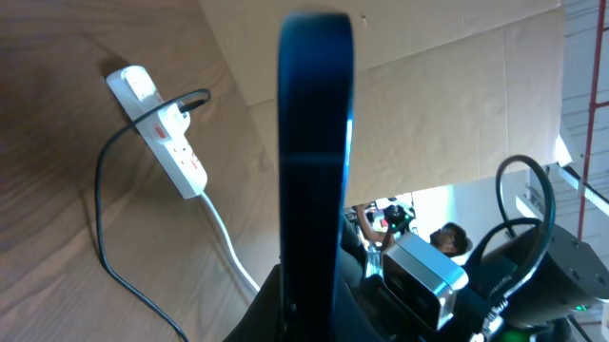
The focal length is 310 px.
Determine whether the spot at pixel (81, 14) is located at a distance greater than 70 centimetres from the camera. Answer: no
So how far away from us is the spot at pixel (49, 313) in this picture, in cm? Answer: That's 26.8 centimetres.
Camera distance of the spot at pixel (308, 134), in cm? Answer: 4.8 centimetres.
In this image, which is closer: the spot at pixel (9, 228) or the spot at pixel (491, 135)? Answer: The spot at pixel (9, 228) sits closer.
